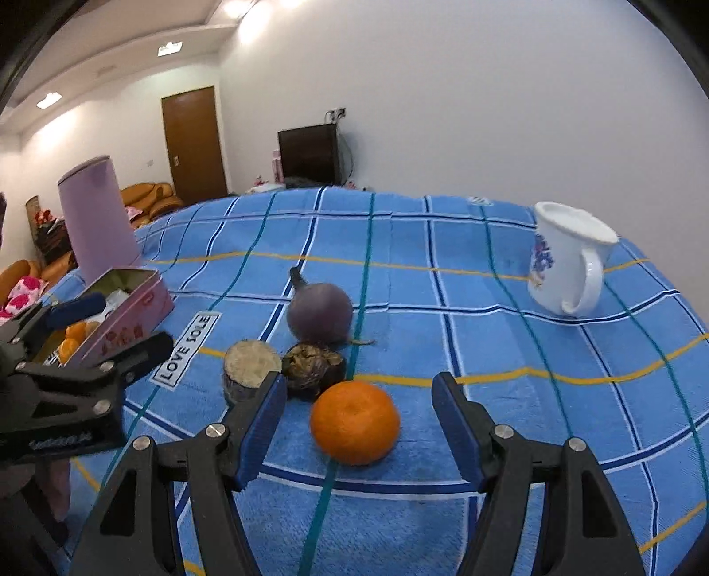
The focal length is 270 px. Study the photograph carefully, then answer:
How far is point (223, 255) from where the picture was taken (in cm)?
34.2

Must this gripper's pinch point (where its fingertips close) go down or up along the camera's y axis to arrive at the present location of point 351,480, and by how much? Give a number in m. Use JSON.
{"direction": "down", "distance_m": 0.058}

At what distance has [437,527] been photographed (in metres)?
0.10

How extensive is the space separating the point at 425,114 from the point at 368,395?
1.46 meters

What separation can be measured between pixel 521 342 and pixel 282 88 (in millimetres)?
2681

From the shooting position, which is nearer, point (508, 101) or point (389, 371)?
point (389, 371)

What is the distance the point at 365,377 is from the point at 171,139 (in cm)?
461.7

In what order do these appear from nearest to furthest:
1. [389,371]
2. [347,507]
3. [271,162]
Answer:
[347,507] → [389,371] → [271,162]

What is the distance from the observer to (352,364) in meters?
0.20

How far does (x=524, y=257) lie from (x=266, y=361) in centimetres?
31.6

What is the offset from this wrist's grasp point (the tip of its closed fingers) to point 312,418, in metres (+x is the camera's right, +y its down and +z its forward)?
(-0.025, 0.025, 0.007)

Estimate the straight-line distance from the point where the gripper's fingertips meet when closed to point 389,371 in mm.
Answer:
64

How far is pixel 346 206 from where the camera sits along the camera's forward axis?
0.36 meters

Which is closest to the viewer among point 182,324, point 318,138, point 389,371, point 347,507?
point 347,507

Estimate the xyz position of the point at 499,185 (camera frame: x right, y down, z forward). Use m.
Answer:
(0.648, -0.545, 1.036)

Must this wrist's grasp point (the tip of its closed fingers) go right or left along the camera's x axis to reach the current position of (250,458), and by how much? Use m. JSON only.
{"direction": "left", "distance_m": 0.033}

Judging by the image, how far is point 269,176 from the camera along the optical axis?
2.67 meters

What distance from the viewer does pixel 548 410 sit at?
0.14 m

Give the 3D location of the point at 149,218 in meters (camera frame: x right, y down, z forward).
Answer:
(-2.579, -1.077, 2.513)

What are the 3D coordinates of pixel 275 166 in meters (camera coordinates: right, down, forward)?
(-0.768, -1.300, 2.233)

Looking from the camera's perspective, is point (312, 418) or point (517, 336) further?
point (517, 336)

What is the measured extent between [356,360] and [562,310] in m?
0.21

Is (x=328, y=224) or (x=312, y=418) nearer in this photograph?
(x=312, y=418)

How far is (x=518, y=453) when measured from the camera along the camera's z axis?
0.193 feet

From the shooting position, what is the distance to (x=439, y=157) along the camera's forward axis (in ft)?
3.93

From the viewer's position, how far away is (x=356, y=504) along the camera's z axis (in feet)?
0.37

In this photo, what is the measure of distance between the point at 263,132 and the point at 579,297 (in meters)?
3.08
